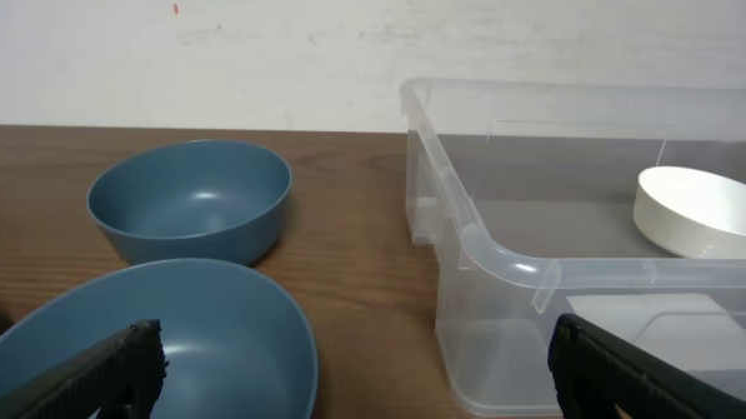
hey, in this photo is the container seen at [530, 154] on the left or right side of the blue bowl seen at [186, 201]?
right

Moving the gripper 24 cm ahead, are its fingertips left short of the container seen at [530, 154]? (Y/N)
Y

